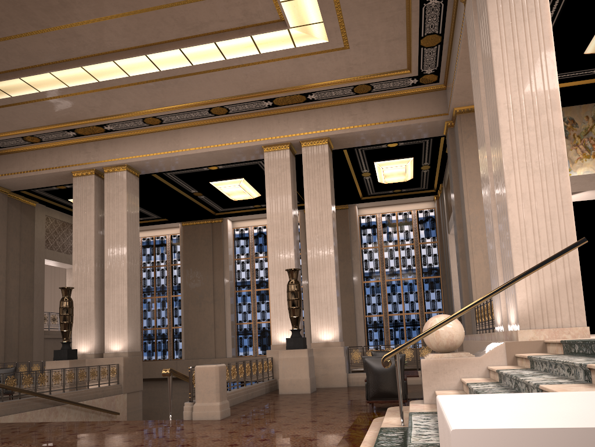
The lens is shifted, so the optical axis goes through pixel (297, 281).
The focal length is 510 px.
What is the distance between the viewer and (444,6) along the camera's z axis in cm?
963

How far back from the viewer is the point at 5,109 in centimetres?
1295

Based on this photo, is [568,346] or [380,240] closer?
[568,346]

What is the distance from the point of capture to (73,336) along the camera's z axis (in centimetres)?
1431

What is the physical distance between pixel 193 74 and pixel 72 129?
14.9 feet

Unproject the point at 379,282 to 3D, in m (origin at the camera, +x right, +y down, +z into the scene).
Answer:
(3.18, 0.01, 19.95)

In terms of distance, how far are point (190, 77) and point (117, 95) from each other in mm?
2054

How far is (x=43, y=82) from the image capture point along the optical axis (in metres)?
11.8

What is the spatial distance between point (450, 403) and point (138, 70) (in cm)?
1171

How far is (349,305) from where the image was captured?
19.4m

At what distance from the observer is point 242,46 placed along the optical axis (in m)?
10.7

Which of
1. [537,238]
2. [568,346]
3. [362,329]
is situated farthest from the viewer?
[362,329]

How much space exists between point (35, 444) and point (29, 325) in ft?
39.8

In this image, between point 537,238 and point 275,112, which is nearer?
point 537,238

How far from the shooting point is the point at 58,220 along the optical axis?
61.7 ft

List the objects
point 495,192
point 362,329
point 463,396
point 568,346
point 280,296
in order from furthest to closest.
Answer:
1. point 362,329
2. point 280,296
3. point 495,192
4. point 568,346
5. point 463,396

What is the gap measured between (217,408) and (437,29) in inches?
335

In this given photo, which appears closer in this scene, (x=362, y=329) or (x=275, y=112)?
(x=275, y=112)

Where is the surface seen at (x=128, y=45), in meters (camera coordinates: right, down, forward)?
(-3.54, -4.96, 10.74)

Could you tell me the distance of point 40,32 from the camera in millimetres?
10177

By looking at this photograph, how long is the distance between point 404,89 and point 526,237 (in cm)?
810

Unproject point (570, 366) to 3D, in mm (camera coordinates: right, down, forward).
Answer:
(2005, 615, 3755)

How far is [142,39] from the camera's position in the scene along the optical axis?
34.6ft
